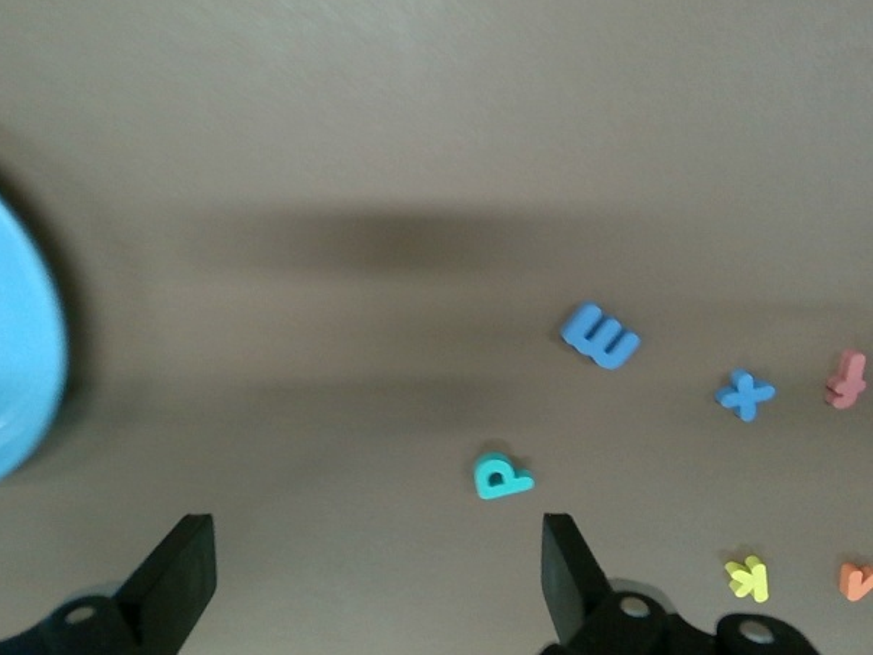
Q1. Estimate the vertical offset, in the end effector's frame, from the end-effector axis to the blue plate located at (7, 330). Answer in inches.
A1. Up 1.8 inches

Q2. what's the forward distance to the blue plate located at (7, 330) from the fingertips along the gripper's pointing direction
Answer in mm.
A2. About 107 millimeters

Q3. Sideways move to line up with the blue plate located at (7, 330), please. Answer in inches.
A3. Left 7.3 inches

